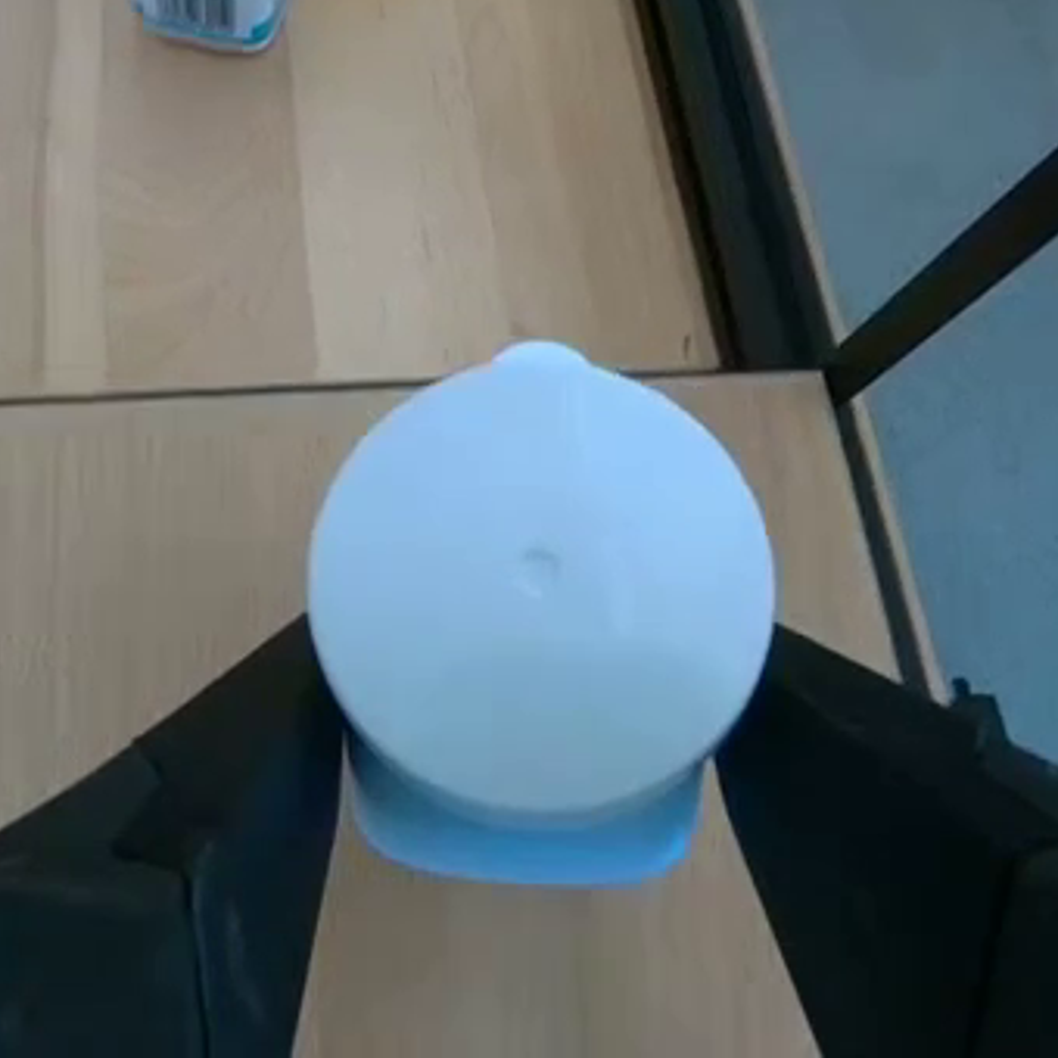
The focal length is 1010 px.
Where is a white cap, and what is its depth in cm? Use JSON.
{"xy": [543, 555], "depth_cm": 8.4}
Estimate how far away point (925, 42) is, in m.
1.429
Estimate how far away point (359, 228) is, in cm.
24.6
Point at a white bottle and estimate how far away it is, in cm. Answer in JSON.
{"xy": [216, 20], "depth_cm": 25.1}
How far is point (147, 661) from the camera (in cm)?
16.2
